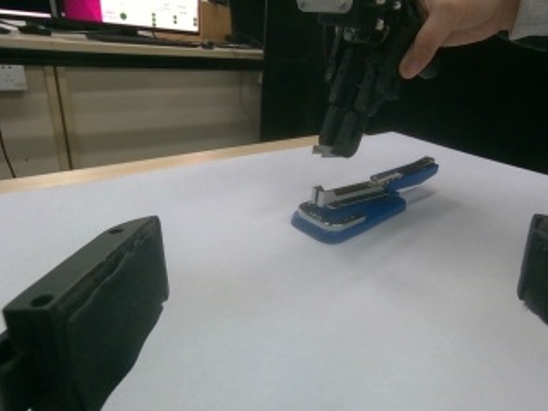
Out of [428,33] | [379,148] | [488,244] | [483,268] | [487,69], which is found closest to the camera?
[428,33]

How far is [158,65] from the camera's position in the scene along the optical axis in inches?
54.12

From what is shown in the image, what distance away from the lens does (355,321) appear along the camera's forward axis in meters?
0.24

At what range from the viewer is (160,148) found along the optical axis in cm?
159.7

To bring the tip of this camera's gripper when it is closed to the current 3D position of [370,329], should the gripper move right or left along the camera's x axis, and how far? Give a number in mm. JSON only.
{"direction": "right", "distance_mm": 42}

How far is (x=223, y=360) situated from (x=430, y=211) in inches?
11.59

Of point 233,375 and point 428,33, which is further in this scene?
point 428,33

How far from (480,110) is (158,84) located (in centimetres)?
118.7

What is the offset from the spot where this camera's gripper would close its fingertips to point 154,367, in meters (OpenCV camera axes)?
(-0.081, 0.078, 0.088)

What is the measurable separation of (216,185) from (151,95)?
1220mm

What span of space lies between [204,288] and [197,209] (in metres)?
0.12

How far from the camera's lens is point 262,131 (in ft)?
5.55

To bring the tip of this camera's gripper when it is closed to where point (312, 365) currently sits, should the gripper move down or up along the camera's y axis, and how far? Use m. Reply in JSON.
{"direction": "down", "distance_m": 0.081}

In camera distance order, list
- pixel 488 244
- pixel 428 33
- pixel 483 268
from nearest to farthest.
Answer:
pixel 428 33 → pixel 483 268 → pixel 488 244

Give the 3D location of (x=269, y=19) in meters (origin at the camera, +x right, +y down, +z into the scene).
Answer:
(-0.015, -0.750, 1.501)

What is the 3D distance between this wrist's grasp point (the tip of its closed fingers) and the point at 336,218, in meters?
0.22

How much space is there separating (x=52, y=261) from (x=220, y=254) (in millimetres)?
119

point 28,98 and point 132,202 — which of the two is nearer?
point 132,202

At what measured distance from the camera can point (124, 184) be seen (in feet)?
1.34

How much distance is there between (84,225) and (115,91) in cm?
124.6

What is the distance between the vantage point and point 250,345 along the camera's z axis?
0.706 ft

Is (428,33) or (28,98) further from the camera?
(28,98)

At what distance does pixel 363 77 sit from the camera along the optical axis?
32.4cm

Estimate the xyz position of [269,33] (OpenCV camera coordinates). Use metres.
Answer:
(-0.015, -0.700, 1.515)

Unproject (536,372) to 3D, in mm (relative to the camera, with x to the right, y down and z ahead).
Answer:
(153, 98, 203)

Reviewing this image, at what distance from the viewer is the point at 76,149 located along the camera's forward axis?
141.0 cm

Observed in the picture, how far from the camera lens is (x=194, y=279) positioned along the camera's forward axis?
0.27 meters
